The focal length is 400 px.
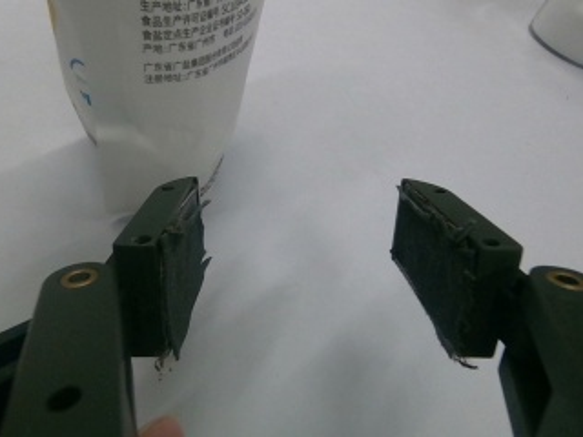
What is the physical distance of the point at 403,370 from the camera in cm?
12.0

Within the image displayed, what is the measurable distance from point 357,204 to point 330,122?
0.162 feet

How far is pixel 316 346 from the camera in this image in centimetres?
11.8

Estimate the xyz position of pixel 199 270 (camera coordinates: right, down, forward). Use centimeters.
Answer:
(-2.5, 1.4, 10.5)

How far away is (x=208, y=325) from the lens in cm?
11.4

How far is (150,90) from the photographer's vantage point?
0.09 m

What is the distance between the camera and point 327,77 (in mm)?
210

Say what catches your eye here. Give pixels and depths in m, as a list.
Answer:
- pouch [161, 82]: 0.093 m

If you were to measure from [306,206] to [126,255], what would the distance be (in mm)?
88

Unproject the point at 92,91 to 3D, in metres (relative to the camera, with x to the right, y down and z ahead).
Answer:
(-0.048, -0.031, 0.093)

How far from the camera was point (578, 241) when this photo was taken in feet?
0.58

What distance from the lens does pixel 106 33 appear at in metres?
0.08

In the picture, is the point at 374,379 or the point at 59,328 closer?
the point at 59,328

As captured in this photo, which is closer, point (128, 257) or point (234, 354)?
point (128, 257)

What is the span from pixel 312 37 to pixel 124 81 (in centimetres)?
16.9

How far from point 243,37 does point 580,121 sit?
0.23m

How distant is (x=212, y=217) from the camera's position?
0.452 feet

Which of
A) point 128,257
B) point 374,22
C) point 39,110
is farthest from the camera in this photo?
point 374,22
